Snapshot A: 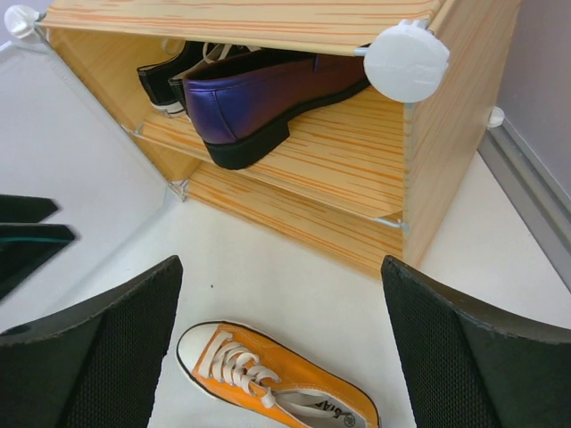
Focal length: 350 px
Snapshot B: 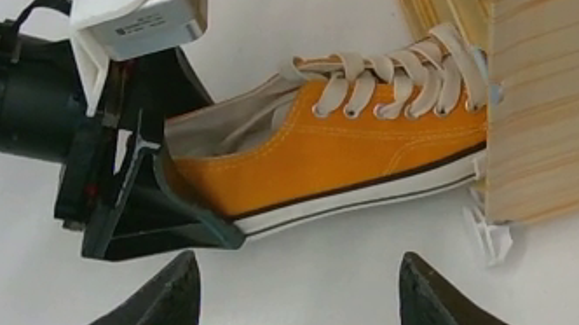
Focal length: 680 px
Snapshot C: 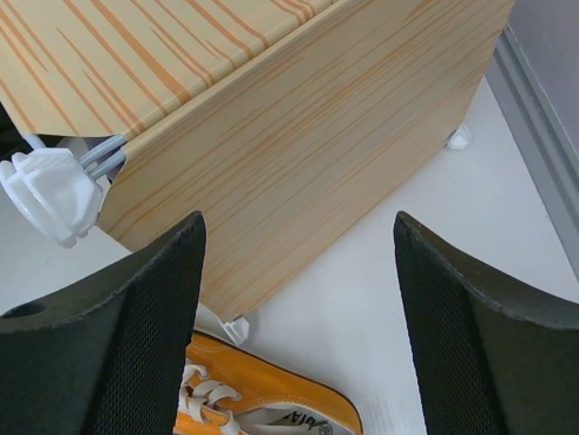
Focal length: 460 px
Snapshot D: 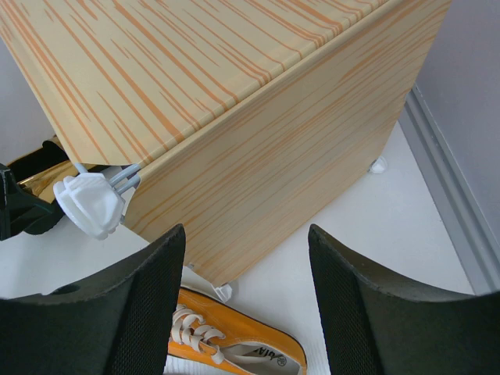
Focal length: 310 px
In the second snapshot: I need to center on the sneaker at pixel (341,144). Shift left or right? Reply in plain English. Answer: To center on the sneaker at pixel (341,144), the arm must translate right.
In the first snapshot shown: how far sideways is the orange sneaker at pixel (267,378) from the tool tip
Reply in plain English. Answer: I need to move sideways to line up with the orange sneaker at pixel (267,378), and the move is 1.4 cm to the left.
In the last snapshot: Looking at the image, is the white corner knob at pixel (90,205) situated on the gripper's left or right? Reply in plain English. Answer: The side of the gripper that the white corner knob at pixel (90,205) is on is the left.
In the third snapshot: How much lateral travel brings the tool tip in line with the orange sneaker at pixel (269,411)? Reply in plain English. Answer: Measured left/right from the fingertips, the orange sneaker at pixel (269,411) sits 2.4 cm to the left.
